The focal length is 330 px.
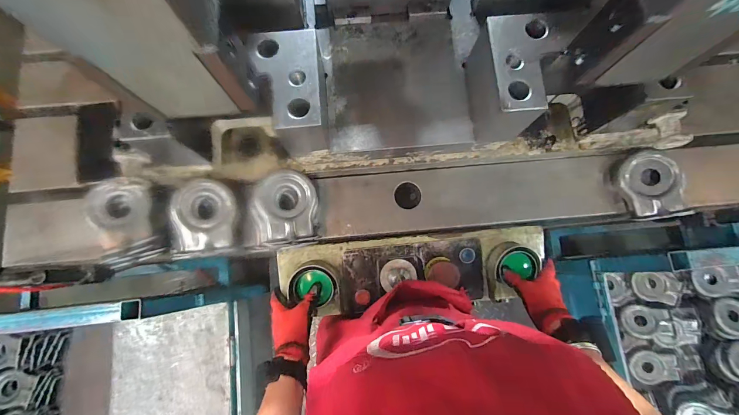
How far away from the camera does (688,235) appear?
1.438m

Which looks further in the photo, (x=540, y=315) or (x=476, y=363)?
(x=540, y=315)

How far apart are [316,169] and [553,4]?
44.6 centimetres

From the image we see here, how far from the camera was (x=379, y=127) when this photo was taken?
0.507 metres

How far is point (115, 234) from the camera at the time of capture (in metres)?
0.529

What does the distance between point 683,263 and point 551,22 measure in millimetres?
546

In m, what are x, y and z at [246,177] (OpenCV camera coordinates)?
(-0.220, -0.054, 0.584)

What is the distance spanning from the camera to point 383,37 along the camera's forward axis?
526 mm

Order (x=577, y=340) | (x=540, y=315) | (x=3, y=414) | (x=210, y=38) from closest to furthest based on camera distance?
(x=210, y=38)
(x=577, y=340)
(x=540, y=315)
(x=3, y=414)

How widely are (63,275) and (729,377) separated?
153.2 cm

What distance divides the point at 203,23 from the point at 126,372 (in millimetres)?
1055

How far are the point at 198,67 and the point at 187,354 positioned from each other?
36.32 inches

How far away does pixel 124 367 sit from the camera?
0.916 m

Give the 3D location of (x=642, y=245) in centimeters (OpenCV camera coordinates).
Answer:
(132.9, 18.4, 159.3)

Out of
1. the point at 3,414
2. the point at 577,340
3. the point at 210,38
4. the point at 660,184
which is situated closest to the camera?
the point at 210,38

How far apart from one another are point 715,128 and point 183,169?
3.166ft

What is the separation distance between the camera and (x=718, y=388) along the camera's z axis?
82.6cm

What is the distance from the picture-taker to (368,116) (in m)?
0.505

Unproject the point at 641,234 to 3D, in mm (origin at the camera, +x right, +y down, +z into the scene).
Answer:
(1298, 127, 1559)

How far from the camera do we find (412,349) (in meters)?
0.290

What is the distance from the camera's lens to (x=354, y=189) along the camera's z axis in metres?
0.607

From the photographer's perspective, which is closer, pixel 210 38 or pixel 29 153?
pixel 210 38

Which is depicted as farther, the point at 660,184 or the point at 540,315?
the point at 660,184
